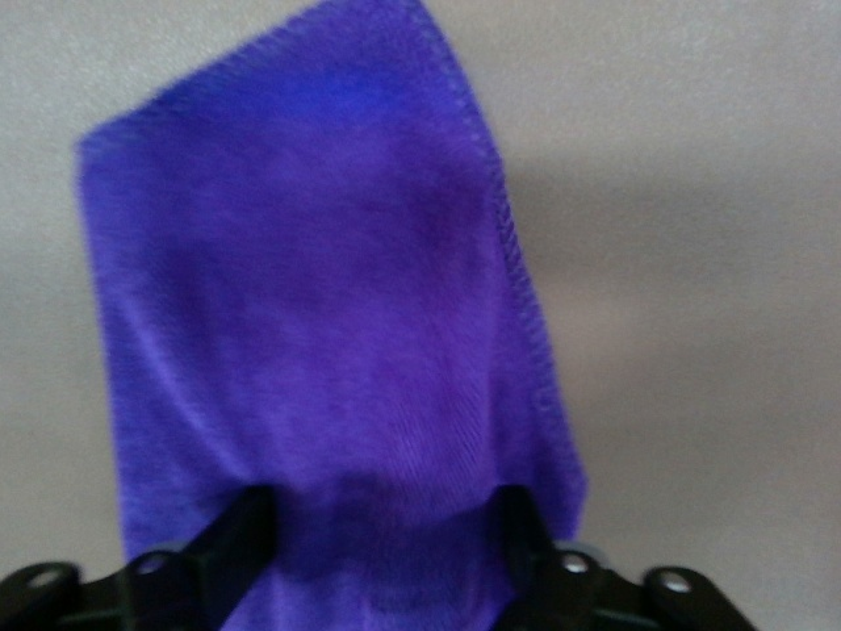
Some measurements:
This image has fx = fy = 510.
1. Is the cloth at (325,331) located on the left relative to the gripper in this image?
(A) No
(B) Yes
B
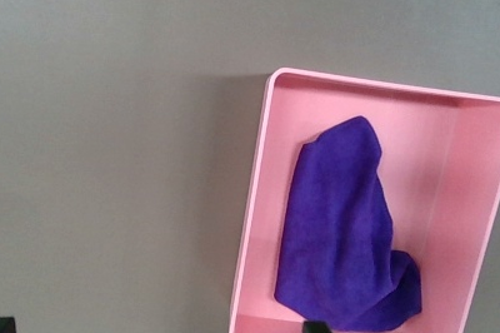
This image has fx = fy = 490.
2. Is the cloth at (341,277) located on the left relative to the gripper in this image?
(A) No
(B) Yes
A
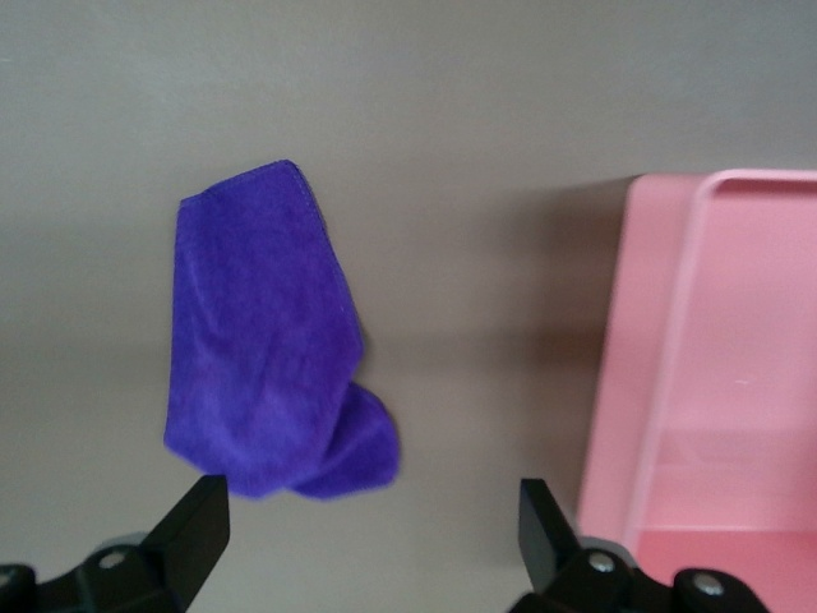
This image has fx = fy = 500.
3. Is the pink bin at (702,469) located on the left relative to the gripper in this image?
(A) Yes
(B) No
B
